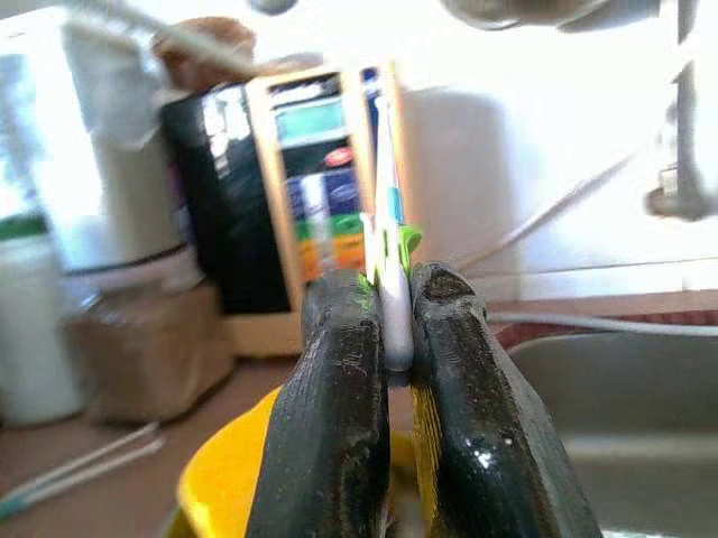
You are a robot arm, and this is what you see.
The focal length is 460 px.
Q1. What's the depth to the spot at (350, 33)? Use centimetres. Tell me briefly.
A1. About 55.5 centimetres from the camera.

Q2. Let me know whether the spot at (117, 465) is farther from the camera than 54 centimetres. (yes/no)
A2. No.

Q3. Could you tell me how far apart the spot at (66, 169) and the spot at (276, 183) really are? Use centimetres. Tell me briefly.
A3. About 17.9 centimetres.

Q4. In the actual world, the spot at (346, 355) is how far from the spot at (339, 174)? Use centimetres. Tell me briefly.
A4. About 37.2 centimetres apart.

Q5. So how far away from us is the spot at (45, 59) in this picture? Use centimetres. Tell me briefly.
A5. Around 36.6 centimetres.

